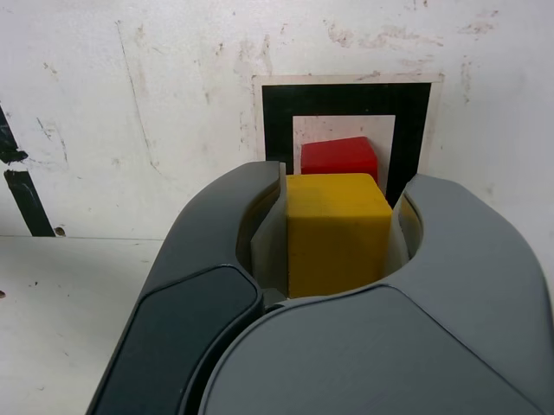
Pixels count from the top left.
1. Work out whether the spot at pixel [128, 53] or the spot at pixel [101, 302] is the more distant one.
the spot at pixel [101, 302]
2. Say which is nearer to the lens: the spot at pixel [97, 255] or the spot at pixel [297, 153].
the spot at pixel [297, 153]
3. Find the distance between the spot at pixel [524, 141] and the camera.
0.195 meters
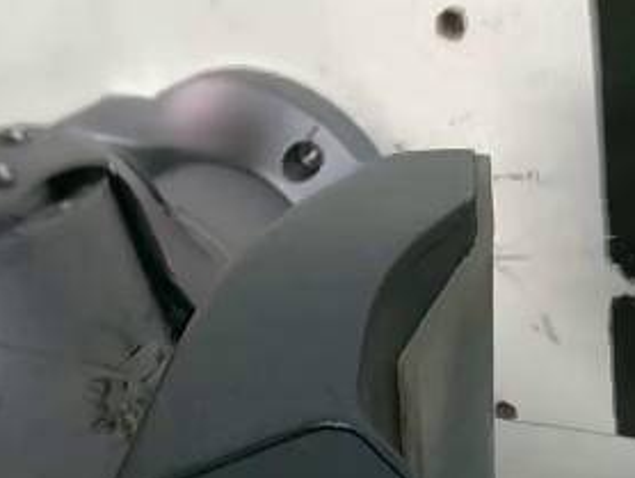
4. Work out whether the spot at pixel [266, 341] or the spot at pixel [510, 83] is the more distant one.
the spot at pixel [510, 83]
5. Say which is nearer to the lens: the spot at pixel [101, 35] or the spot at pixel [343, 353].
the spot at pixel [343, 353]
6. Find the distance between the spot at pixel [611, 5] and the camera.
0.218 meters
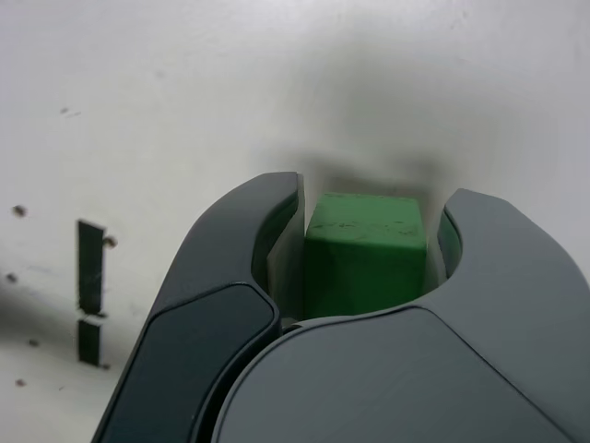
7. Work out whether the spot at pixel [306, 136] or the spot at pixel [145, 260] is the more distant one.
the spot at pixel [145, 260]
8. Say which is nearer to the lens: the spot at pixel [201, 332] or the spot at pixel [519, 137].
the spot at pixel [201, 332]
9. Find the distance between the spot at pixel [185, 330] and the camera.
0.068 meters
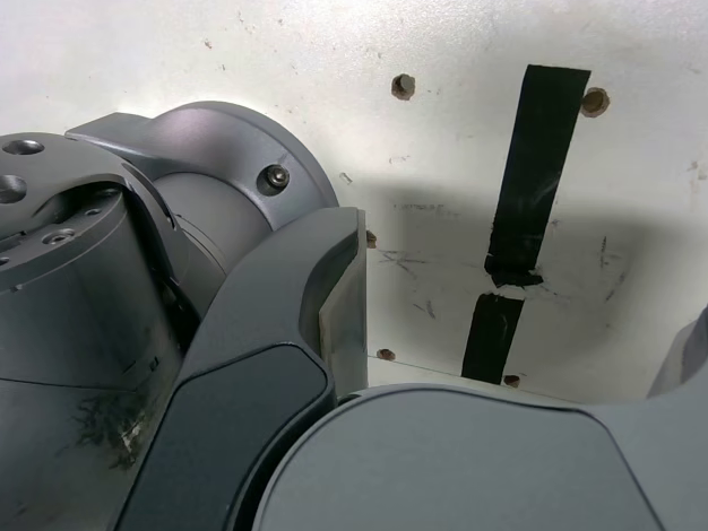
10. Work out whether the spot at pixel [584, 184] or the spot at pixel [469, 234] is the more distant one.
the spot at pixel [469, 234]
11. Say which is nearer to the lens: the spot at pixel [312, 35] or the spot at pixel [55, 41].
the spot at pixel [312, 35]
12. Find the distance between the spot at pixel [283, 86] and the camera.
0.163 meters
